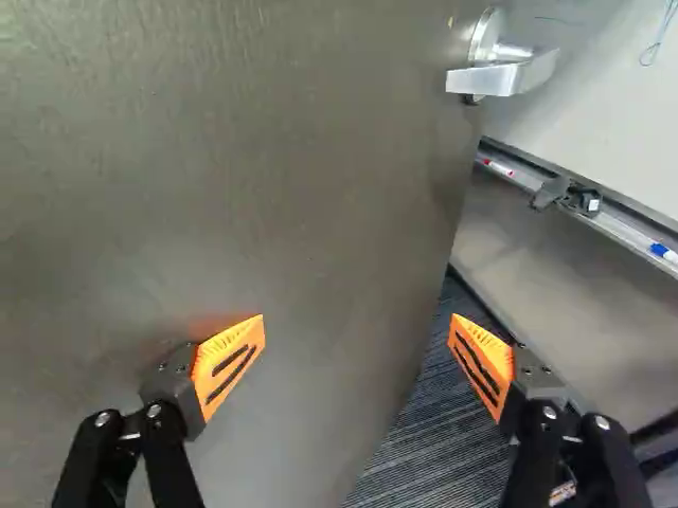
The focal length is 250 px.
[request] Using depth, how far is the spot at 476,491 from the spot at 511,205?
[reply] around 100.2 centimeters
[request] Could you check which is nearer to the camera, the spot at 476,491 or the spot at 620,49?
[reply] the spot at 620,49
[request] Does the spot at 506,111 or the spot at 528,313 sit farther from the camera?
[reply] the spot at 528,313
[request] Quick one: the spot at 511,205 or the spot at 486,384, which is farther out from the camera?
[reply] the spot at 511,205
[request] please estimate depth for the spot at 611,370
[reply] around 75.5 centimeters
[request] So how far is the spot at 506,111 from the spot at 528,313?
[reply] around 75.8 centimeters
